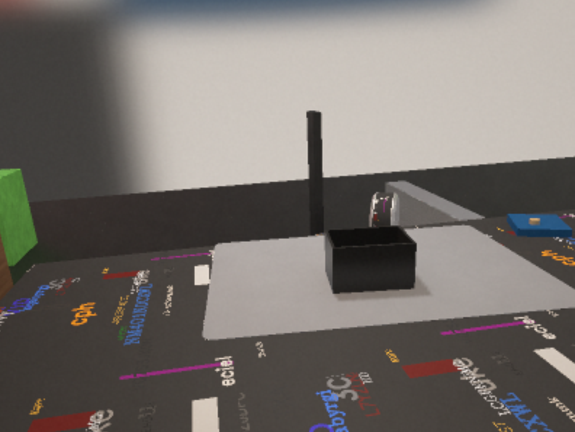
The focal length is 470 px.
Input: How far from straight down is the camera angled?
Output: 74°
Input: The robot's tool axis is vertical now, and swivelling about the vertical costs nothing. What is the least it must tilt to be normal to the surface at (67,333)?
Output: 0°
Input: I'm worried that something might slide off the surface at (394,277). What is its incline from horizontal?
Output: 90°
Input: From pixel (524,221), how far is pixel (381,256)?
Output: 347 millimetres
